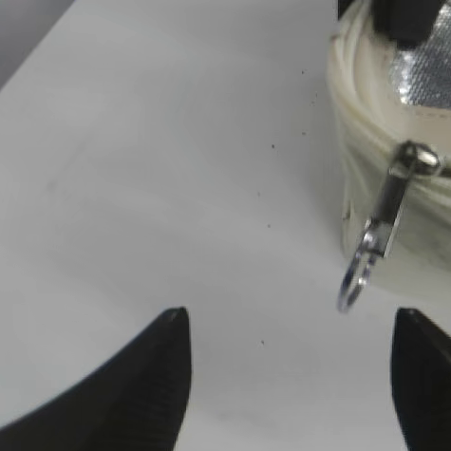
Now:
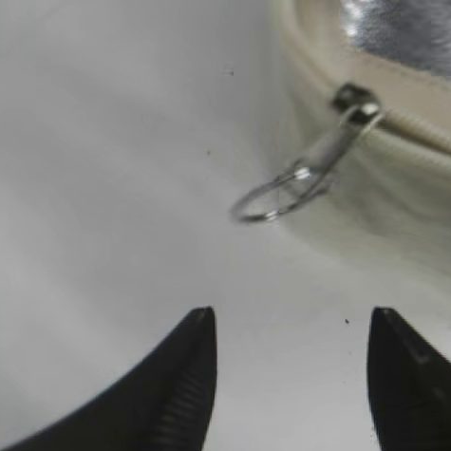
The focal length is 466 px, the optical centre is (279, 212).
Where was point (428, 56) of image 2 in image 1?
out of view
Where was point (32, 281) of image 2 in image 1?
hidden
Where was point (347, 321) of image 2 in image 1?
hidden
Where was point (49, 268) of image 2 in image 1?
hidden
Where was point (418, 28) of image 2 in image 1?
out of view
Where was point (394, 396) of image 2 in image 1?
on the gripper
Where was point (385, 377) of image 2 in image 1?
on the gripper
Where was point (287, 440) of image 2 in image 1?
out of view
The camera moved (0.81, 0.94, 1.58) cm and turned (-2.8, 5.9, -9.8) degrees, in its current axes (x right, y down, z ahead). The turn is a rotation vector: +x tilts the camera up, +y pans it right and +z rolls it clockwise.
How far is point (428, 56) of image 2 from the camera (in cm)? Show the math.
In image 1: out of view, so can't triangulate
Depth ≈ 12.1 cm
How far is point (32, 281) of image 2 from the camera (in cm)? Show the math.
In image 1: hidden, so can't triangulate
Depth ≈ 23.6 cm
